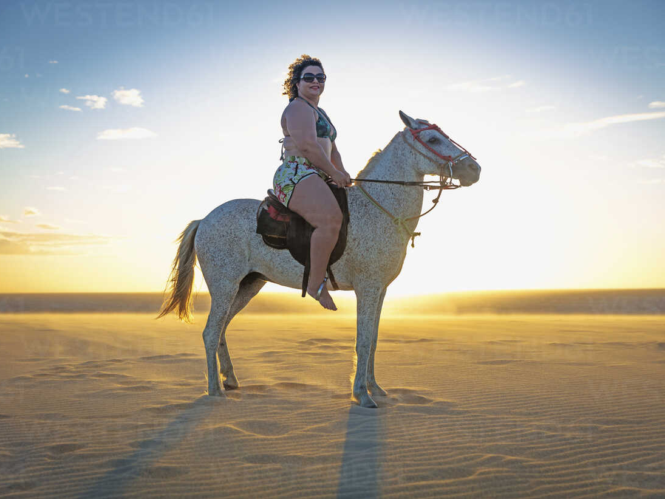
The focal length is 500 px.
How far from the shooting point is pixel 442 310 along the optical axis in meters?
31.7

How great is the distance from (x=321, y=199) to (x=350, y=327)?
477 inches

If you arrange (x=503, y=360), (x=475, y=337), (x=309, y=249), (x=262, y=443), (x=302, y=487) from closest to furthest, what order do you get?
(x=302, y=487) → (x=262, y=443) → (x=309, y=249) → (x=503, y=360) → (x=475, y=337)

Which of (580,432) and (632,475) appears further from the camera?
(580,432)

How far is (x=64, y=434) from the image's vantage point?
182 inches

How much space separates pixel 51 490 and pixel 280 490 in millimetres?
1571

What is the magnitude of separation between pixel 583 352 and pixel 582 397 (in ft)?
14.4

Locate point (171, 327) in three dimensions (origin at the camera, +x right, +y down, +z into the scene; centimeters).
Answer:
(-551, 266, 1734)

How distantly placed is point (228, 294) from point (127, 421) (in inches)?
70.6

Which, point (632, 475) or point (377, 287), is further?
point (377, 287)

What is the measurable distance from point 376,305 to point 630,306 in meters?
30.4

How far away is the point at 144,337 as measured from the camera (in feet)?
44.4

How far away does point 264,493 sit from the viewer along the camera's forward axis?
341 centimetres

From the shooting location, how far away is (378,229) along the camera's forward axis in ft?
18.5

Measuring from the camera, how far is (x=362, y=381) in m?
5.65

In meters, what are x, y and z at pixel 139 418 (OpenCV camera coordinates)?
(-1.96, 1.71, 5.13)

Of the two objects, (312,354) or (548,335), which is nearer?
(312,354)

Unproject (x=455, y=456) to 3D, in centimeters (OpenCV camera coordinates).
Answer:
(99, 166, 403)

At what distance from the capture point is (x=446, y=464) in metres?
3.89

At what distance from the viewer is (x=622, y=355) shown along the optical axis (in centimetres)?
950

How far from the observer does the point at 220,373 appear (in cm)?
649

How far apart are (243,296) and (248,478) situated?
3.27m

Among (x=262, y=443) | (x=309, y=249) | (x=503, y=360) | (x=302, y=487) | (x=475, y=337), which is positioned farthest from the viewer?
(x=475, y=337)
